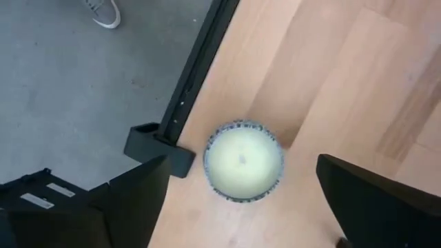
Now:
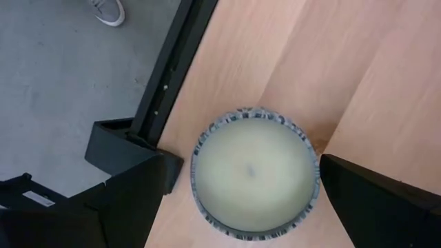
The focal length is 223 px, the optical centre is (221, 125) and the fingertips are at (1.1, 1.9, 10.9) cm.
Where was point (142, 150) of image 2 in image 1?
[166, 147]
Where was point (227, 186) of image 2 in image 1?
[228, 169]
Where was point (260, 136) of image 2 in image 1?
[247, 138]
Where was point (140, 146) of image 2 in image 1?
[164, 144]
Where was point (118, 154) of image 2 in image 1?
[149, 150]
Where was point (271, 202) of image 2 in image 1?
[255, 179]
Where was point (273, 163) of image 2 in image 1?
[256, 155]
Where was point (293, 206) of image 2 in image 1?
[268, 181]
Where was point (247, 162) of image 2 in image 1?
[240, 155]
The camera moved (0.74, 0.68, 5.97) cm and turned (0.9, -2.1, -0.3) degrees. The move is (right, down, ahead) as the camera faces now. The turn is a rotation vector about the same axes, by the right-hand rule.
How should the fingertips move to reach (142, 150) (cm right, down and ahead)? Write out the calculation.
In image 1: (166, 147)
Lens distortion: small
Without the rotation = (166, 147) rotated by (-0.9, 2.1, 0.3) degrees = (174, 150)
Disparity in x = 174 - 142 = 32 px
Pixels from centre = 174 - 221 = -47 px
Depth = (focal length × move right - pixels from centre × move ahead) / disparity = (223 × 0.74 - (-47) × 5.97) / 32 = (165.02 - (-280.59)) / 32 = 445.61 / 32 = 13.9 cm
Right of the camera = (x - centre x) × depth / focal length = (142 - 221) × 13.9 / 223 = -4.9 cm
Down from the camera = (y - centre y) × depth / focal length = (150 - 125) × 13.9 / 223 = 1.6 cm
Offset = (right, down, depth) - fingertips = (-4.9, 1.6, 13.9) - (1.1, 1.9, 10.9) = (-6.0, -0.3, 3.0) cm
Between the fingers? no
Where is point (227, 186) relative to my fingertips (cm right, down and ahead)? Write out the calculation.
In image 1: (228, 169)
Lens distortion: small
Without the rotation = (228, 169) rotated by (-0.9, 2.1, 0.3) degrees = (236, 173)
Disparity in y = 173 - 186 = -13 px
Pixels from centre = 173 - 125 = 48 px
Depth = (focal length × move down - pixels from centre × move ahead) / disparity = (223 × 0.68 - 48 × 5.97) / (-13) = (151.64 - 286.56) / (-13) = -134.92 / (-13) = 10.4 cm
Right of the camera = (x - centre x) × depth / focal length = (227 - 221) × 10.4 / 223 = 0.3 cm
Down from the camera = (y - centre y) × depth / focal length = (186 - 125) × 10.4 / 223 = 2.8 cm
Offset = (right, down, depth) - fingertips = (0.3, 2.8, 10.4) - (1.1, 1.9, 10.9) = (-0.8, 0.9, -0.5) cm
Between the fingers? yes
